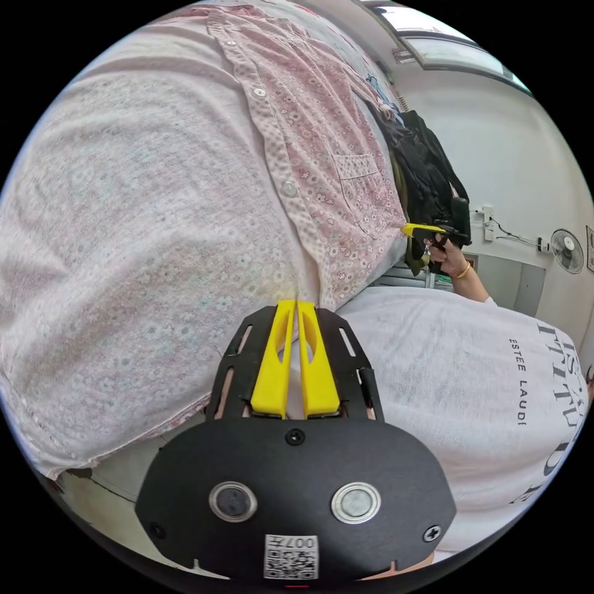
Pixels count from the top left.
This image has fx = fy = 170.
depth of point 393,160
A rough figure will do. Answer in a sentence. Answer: The estimated depth of point 393,160 from the camera is 48 cm.
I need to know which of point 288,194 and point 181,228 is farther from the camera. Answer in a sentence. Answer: Out of point 288,194 and point 181,228, the one further from the camera is point 288,194.
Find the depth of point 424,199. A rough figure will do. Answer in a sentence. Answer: The distance from the camera to point 424,199 is 58 cm.
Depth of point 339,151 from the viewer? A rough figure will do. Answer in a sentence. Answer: From the lens, point 339,151 is about 24 cm away.
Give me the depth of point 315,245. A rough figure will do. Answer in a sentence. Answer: Point 315,245 is at a depth of 23 cm.
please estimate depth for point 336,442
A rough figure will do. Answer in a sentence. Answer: The distance from the camera to point 336,442 is 4 cm.
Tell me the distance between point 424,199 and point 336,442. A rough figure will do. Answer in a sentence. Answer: Between point 424,199 and point 336,442, the distance is 91 cm.
